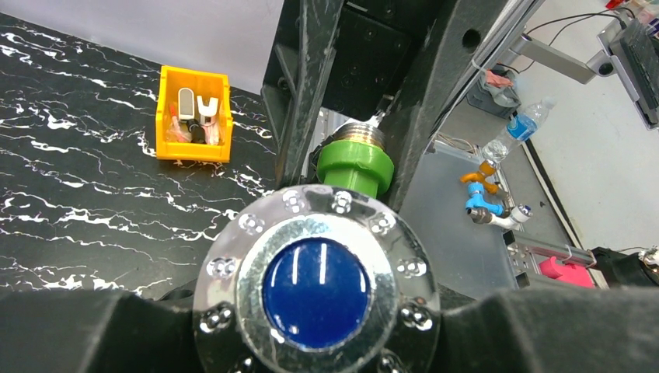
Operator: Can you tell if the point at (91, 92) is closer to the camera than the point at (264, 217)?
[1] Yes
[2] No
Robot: 2
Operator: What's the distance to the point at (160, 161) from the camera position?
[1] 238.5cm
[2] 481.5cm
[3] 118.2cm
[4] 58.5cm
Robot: 4
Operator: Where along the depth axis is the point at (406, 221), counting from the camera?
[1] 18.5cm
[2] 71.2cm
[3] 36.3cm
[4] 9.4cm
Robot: 2
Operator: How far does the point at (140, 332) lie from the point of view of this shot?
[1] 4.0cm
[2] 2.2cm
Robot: 1
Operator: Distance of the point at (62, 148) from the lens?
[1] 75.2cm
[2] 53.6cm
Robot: 2
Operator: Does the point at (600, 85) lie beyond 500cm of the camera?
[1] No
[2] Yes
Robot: 1
